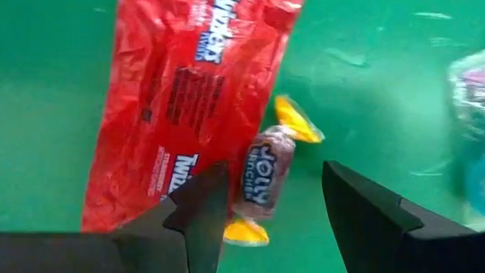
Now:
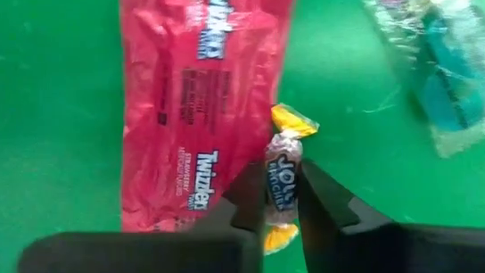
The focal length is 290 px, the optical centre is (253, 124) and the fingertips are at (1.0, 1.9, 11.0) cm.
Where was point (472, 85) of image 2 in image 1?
out of view
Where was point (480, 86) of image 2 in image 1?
out of view
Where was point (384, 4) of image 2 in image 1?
[464, 83]
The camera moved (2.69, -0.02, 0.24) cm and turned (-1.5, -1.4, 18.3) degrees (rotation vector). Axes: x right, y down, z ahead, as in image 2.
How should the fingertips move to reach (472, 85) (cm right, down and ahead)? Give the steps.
Match in image 1: out of view, so can't triangulate
Estimated depth ≈ 10.8 cm
Right of the camera ≈ 8.3 cm
Down from the camera ≈ -1.5 cm
From the fingertips = (right, down, depth) - fingertips = (8.3, -1.5, 10.8) - (1.0, 1.9, 11.0) = (7.3, -3.4, -0.2) cm
Between the fingers? no
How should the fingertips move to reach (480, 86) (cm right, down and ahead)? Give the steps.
Match in image 1: out of view, so can't triangulate
Estimated depth ≈ 10.9 cm
Right of the camera ≈ 8.7 cm
Down from the camera ≈ -1.5 cm
From the fingertips = (right, down, depth) - fingertips = (8.7, -1.5, 10.9) - (1.0, 1.9, 11.0) = (7.7, -3.4, -0.1) cm
Between the fingers? no
